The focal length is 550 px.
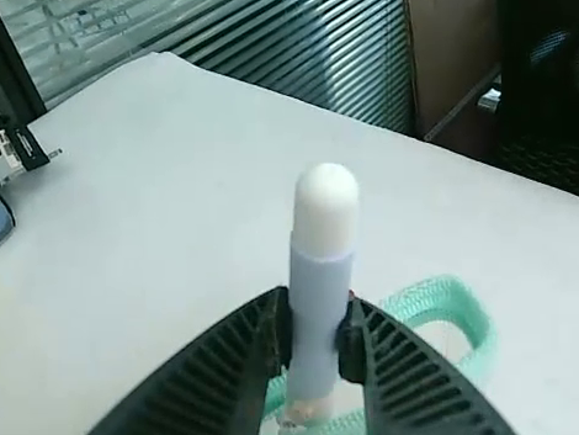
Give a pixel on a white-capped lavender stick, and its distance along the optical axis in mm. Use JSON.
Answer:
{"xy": [320, 258], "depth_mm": 127}

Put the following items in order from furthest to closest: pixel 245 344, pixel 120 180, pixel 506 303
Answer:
pixel 120 180 → pixel 506 303 → pixel 245 344

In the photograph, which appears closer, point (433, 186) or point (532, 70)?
point (433, 186)

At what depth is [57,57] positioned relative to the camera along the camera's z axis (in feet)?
2.42

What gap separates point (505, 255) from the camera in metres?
0.44

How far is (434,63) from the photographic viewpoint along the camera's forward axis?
121.7 centimetres

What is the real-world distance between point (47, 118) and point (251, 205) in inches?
12.81

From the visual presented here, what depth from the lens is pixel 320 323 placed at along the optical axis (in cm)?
13.5

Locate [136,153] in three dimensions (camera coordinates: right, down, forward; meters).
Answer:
(-0.166, -0.070, 0.623)

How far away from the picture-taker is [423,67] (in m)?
1.19

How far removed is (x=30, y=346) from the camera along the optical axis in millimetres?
448

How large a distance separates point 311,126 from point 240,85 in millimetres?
136

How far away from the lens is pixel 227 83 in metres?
0.71

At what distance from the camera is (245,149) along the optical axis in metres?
0.60

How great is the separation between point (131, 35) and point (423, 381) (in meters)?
0.79

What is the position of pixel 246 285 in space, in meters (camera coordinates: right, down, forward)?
(-0.035, 0.056, 0.460)

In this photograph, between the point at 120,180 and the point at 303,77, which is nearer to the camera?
the point at 120,180

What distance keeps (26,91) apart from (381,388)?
670 millimetres
